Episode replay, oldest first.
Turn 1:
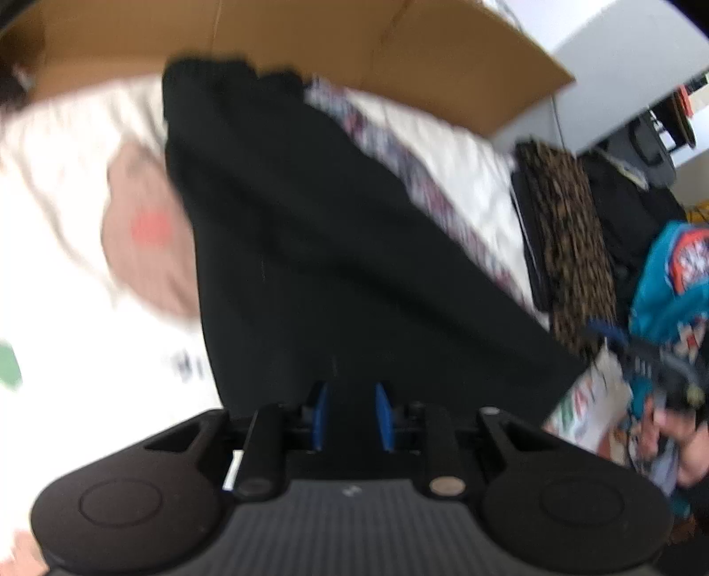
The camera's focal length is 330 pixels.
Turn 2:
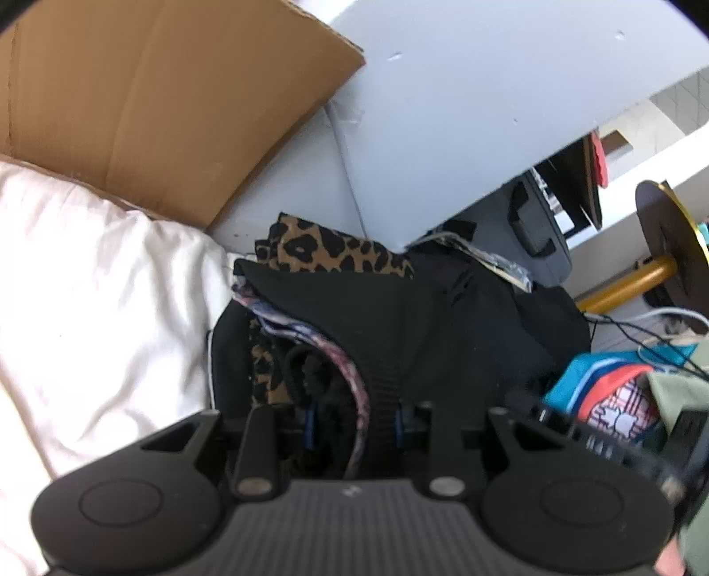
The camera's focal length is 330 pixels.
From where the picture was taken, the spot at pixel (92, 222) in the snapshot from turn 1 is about 7.5 inches away.
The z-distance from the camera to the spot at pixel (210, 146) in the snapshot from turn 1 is 8.7 inches.
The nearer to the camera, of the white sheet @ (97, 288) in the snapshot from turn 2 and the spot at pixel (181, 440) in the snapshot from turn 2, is the spot at pixel (181, 440) in the snapshot from turn 2.
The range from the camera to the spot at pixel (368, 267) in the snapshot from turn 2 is 10.5 inches.
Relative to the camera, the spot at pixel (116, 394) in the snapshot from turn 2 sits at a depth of 5.6 inches.
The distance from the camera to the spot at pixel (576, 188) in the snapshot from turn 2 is 18.8 inches.
